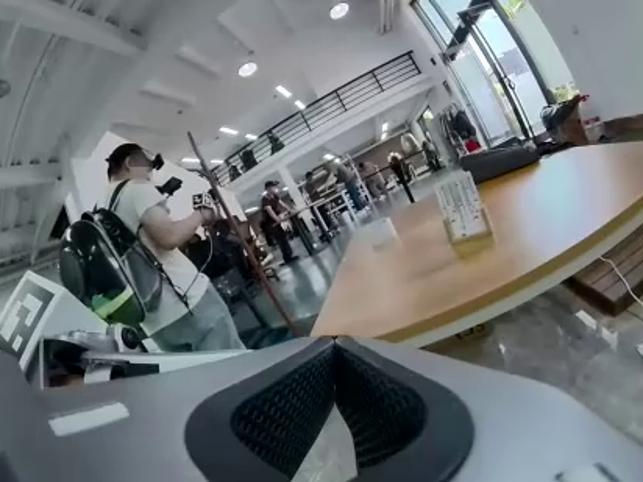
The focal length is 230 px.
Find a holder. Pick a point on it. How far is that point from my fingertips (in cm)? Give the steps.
Where the fingertips would meet: at (323, 328), depth ≈ 10.7 cm
Holder: at (461, 208), depth ≈ 49.4 cm
Forward = object depth - fingertip depth = 49.4 - 10.7 = 38.7 cm
Right of the fingertips ≈ 28.4 cm
Down from the fingertips ≈ -7.5 cm
Straight-line distance = √(forward² + right² + down²) = √(38.7² + 28.4² + (-7.5)²) = 48.6 cm
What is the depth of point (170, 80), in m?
4.226
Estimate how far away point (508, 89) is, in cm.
281.6
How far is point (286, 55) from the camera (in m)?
5.166
